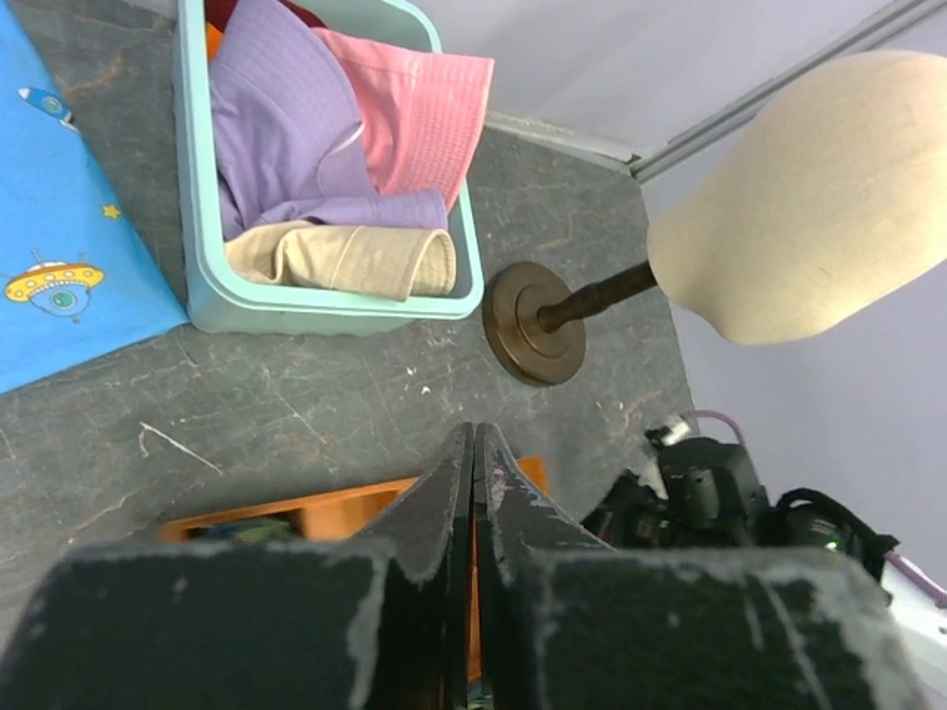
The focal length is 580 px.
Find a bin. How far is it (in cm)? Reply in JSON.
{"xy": [255, 303], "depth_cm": 35.0}
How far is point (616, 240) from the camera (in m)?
0.88
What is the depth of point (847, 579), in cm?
3.3
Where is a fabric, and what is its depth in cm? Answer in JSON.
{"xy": [395, 265], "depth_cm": 36.9}
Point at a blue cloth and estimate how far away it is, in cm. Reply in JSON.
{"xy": [83, 295], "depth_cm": 40.4}
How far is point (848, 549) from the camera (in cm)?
41.4
